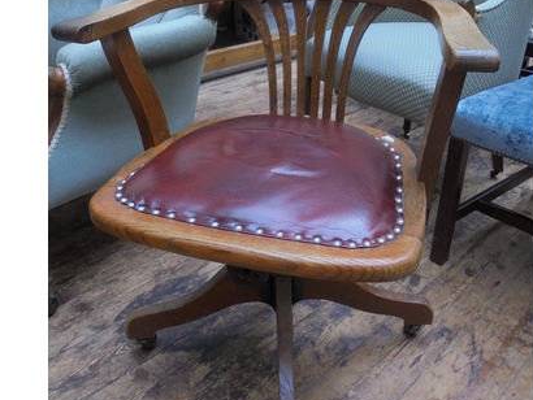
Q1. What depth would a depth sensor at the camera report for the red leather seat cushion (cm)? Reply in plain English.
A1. From the lens, the red leather seat cushion is about 90.6cm away.

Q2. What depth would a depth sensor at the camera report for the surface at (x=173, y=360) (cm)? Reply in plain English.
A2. From the lens, the surface at (x=173, y=360) is about 112.7cm away.

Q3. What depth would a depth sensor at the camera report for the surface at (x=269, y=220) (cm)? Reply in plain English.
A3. From the lens, the surface at (x=269, y=220) is about 84.8cm away.

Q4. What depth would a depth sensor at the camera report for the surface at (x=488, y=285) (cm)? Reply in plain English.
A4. From the lens, the surface at (x=488, y=285) is about 129.5cm away.

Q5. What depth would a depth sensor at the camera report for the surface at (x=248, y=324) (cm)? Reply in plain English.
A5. From the lens, the surface at (x=248, y=324) is about 120.1cm away.

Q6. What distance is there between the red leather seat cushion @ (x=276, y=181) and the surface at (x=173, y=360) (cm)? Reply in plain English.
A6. The red leather seat cushion @ (x=276, y=181) and the surface at (x=173, y=360) are 42.3cm apart.

